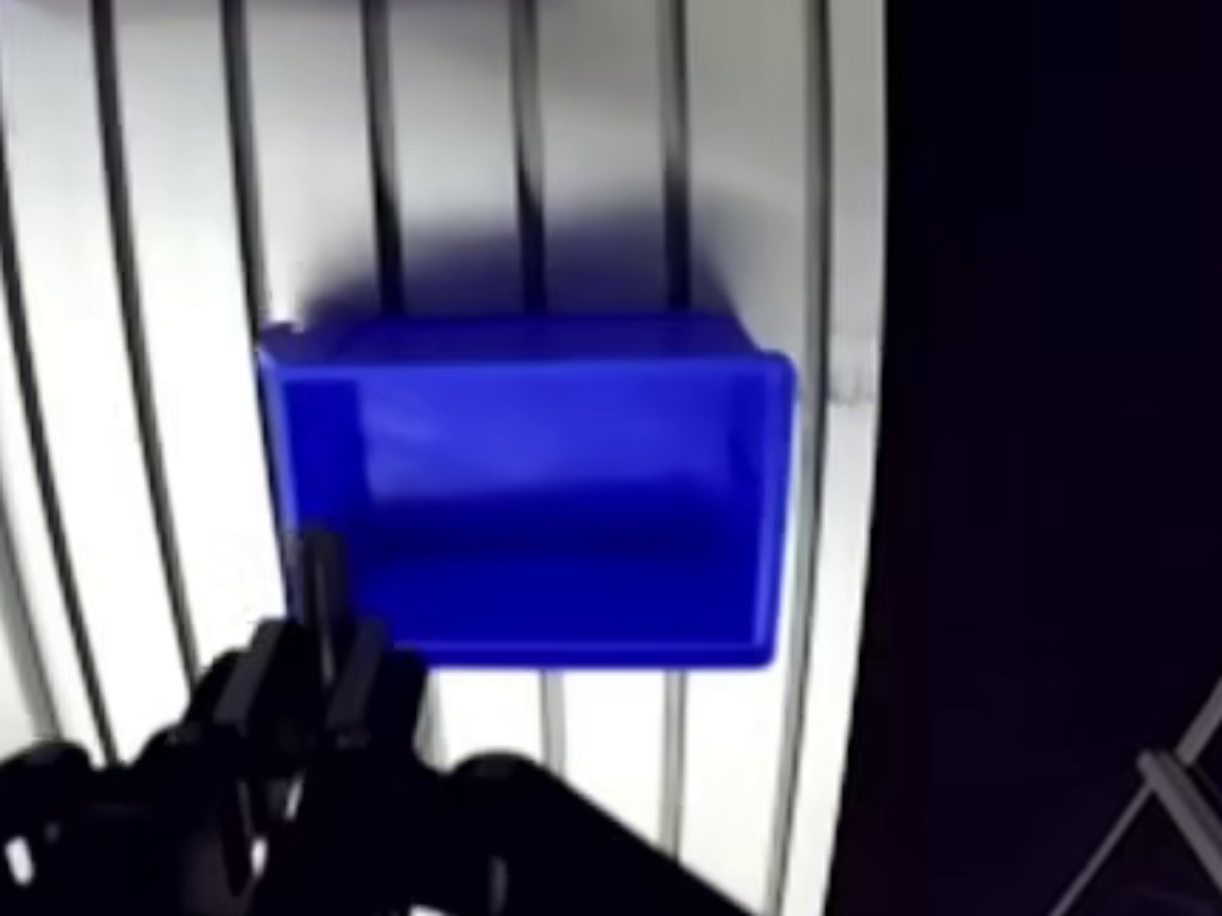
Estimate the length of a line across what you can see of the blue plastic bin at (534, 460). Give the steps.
Physical size ≈ 17.0 cm
Edge pixels: (279, 492), (786, 492)
Apparent size = 786 - 279 = 507 px
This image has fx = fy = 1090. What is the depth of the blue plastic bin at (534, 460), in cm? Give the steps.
Distance = focal length × physical size / apparent size = 1090 × 17.0 / 507 = 36.5 cm
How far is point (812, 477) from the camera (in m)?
0.40
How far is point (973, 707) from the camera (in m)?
1.51
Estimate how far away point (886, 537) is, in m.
1.39
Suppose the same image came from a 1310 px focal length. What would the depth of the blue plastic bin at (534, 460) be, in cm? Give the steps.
Distance = focal length × physical size / apparent size = 1310 × 17.0 / 507 = 43.9 cm
